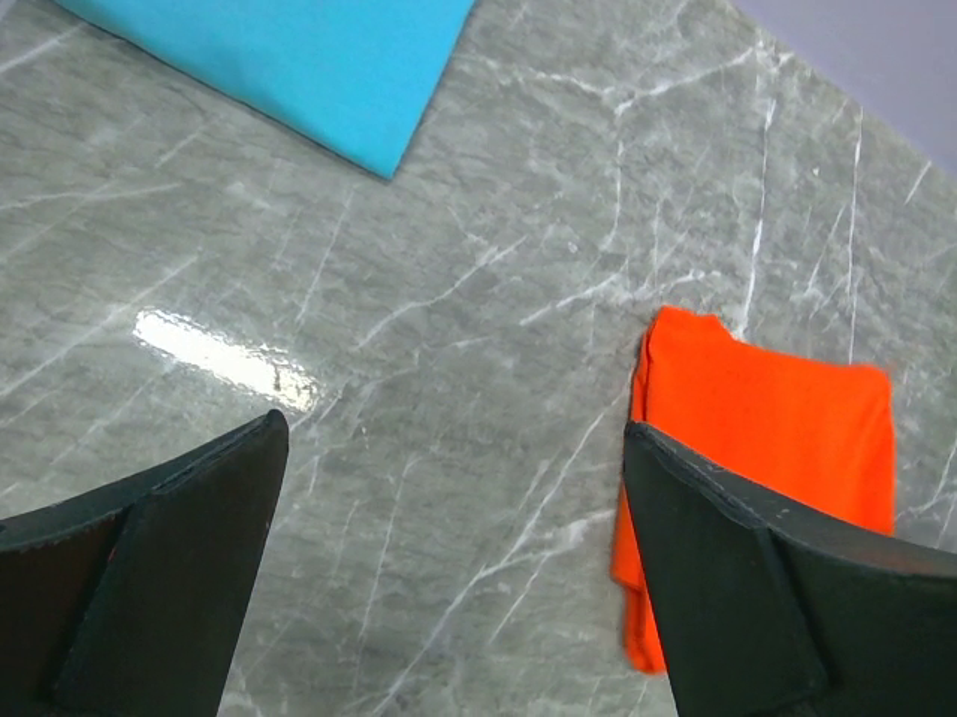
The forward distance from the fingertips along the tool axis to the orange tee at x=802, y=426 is 13.9 centimetres.
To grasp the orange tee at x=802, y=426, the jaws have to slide right.
